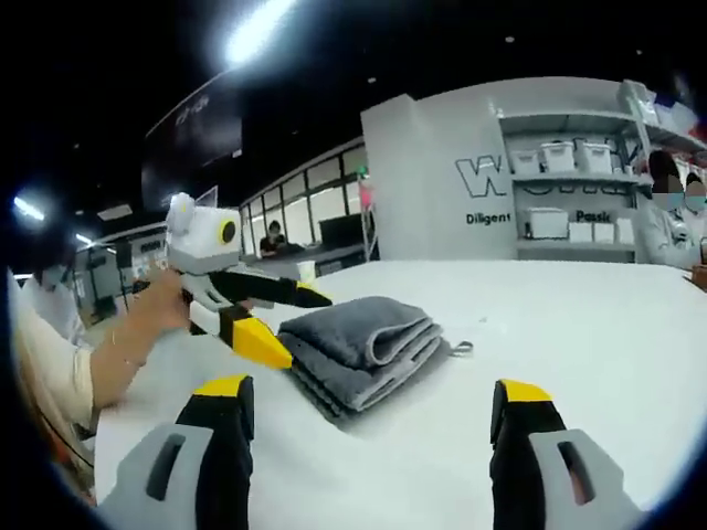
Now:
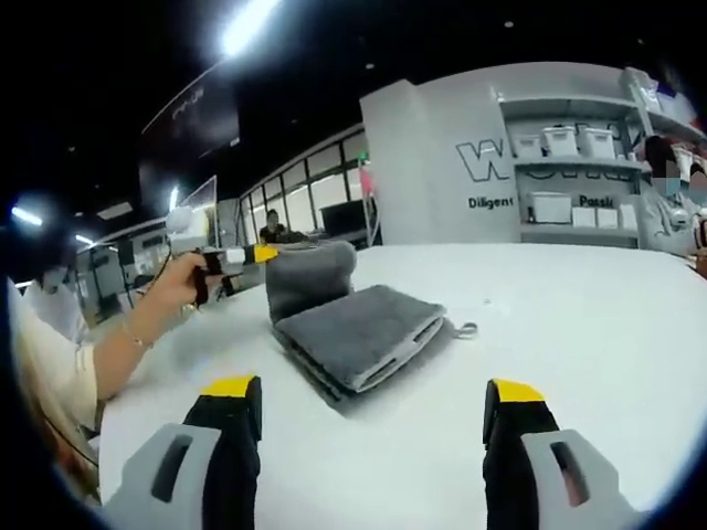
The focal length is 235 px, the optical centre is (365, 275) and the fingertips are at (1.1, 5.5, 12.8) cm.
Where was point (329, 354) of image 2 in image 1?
[329, 370]
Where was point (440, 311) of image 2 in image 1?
[437, 331]
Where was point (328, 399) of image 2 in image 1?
[327, 414]
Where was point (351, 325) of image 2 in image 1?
[351, 339]
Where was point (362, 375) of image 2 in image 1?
[363, 394]
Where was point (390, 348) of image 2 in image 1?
[389, 367]
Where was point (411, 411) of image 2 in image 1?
[409, 427]
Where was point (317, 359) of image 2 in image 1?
[317, 375]
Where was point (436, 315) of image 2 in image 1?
[433, 335]
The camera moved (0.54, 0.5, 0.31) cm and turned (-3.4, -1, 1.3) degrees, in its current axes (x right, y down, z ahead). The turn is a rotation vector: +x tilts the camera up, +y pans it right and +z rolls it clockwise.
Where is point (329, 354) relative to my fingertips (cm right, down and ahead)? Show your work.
Match in image 1: (329, 370)
Lens distortion: small
Corrected for the turn = (329, 370) rotated by (3.4, 1, -1.3) degrees = (336, 355)
Parallax in x = 336 - 329 = 7 px, too small to triangulate
Depth by eye ≈ 22.0 cm
Right of the camera ≈ -3.5 cm
Down from the camera ≈ 7.9 cm
From the fingertips = (right, down, depth) - fingertips = (-3.5, 7.9, 22.0) - (1.1, 5.5, 12.8) = (-4.6, 2.4, 9.2) cm
Between the fingers? no
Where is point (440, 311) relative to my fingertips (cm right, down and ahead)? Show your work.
Match in image 1: (437, 331)
Lens distortion: small
Corrected for the turn = (437, 331) rotated by (3.4, 1, -1.3) degrees = (442, 315)
Parallax in y = 315 - 311 = 4 px, too small to triangulate
Depth by eye ≈ 27.5 cm
Right of the camera ≈ 9.1 cm
Down from the camera ≈ 4.5 cm
From the fingertips = (right, down, depth) - fingertips = (9.1, 4.5, 27.5) - (1.1, 5.5, 12.8) = (8.0, -1.0, 14.7) cm
Between the fingers? no
